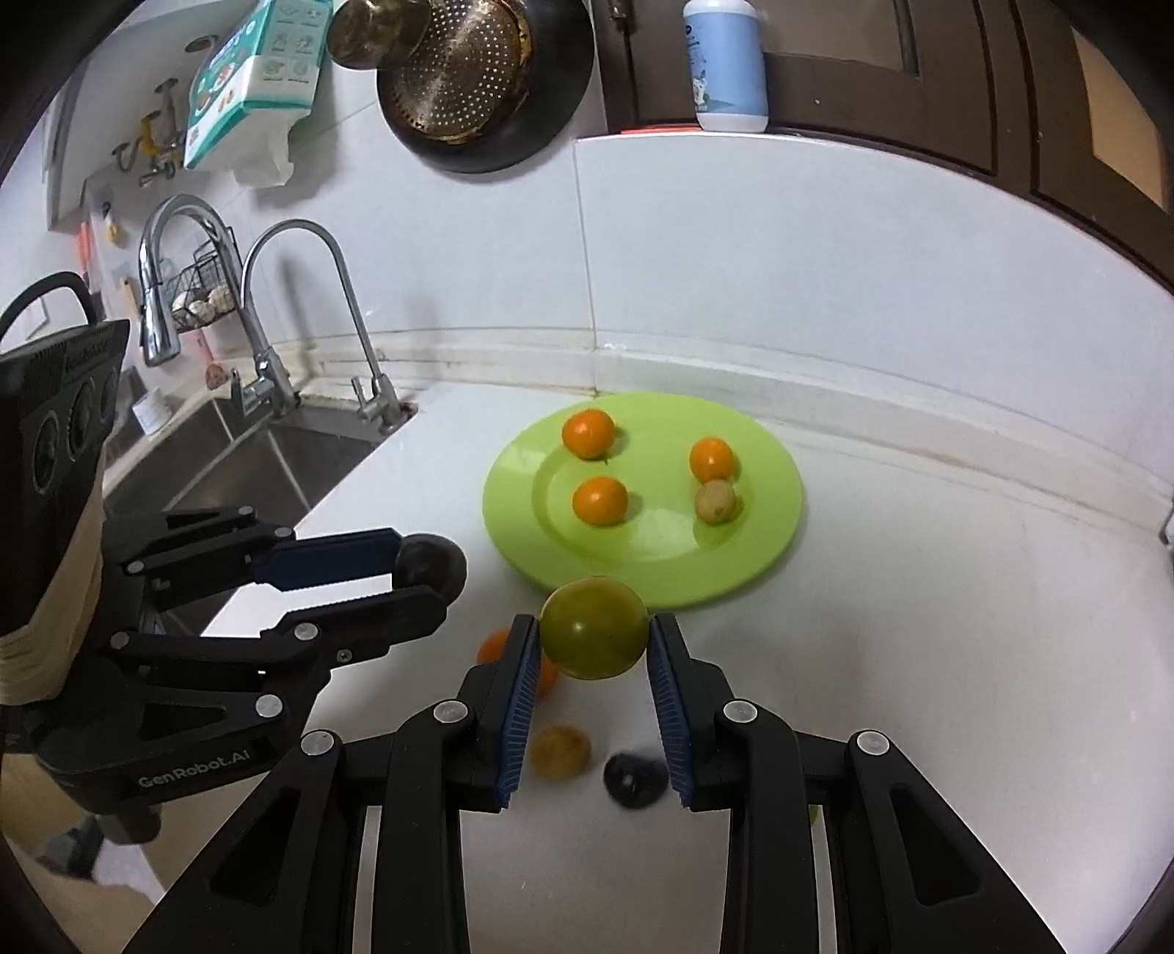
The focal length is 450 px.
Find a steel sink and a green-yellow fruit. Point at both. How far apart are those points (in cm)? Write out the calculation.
Steel sink: pixel (243, 461), depth ≈ 48.8 cm
Green-yellow fruit: pixel (594, 627), depth ≈ 11.1 cm
Difference in the image plane ≈ 49.3 cm
Depth difference = 48.8 - 11.1 = 37.7 cm
Distance = sqrt(difference in the image plane^2 + depth difference^2) = sqrt(49.3^2 + 37.7^2) = 62.1 cm
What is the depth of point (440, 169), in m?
0.333
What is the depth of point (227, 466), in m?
0.492
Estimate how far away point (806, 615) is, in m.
0.231
